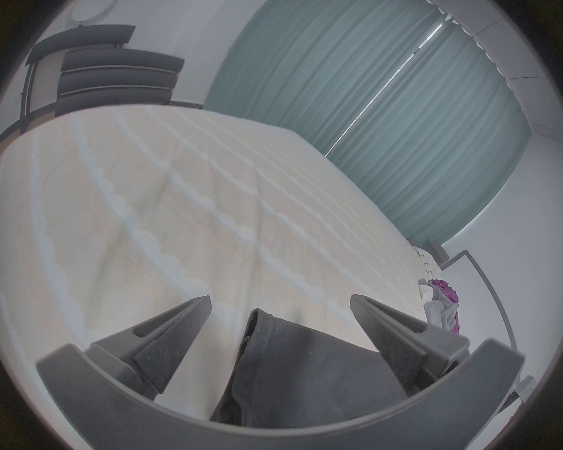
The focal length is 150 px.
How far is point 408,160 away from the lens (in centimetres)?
109.2

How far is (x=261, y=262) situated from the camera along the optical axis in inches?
6.27

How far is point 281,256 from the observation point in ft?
0.591

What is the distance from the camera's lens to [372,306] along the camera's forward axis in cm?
7.0

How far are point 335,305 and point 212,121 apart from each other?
499mm

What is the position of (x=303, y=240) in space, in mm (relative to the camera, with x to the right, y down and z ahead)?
(33, 23, 227)

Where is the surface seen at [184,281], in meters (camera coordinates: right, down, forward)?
(-0.075, 0.045, 0.102)

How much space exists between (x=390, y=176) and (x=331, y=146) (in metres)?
0.635

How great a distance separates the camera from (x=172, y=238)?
0.384ft

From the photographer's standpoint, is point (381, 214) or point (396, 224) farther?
point (396, 224)

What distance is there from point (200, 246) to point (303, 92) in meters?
1.681

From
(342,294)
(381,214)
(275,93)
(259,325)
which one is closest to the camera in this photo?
(259,325)

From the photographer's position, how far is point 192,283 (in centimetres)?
10.6

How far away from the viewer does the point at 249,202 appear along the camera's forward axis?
0.213 meters

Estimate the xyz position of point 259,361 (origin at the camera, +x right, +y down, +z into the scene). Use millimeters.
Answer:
(-15, 97, 84)

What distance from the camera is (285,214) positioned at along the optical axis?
244 millimetres

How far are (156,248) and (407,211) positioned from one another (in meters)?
1.866

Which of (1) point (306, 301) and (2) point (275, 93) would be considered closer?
(1) point (306, 301)

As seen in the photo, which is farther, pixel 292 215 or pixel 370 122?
pixel 370 122

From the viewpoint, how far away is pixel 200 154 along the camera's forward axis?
0.220 meters

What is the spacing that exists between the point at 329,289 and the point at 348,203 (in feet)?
1.429

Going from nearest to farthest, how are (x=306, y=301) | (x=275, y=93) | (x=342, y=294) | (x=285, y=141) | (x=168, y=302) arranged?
(x=168, y=302) < (x=306, y=301) < (x=342, y=294) < (x=285, y=141) < (x=275, y=93)

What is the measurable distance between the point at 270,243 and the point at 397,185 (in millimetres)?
1606
